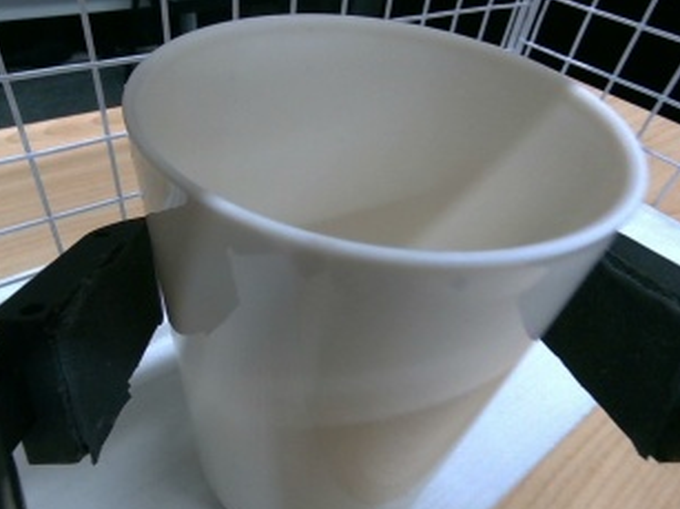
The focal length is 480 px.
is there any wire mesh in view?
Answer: yes, behind the cup
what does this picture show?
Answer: a white cup held between two black gripper fingers, with white wire mesh and a wood-look surface behind it.
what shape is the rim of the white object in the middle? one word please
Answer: round
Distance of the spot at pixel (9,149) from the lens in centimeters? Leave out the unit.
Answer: 25.0
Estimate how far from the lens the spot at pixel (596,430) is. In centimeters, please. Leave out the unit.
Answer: 17.5
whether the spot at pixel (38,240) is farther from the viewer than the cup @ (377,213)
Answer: Yes.
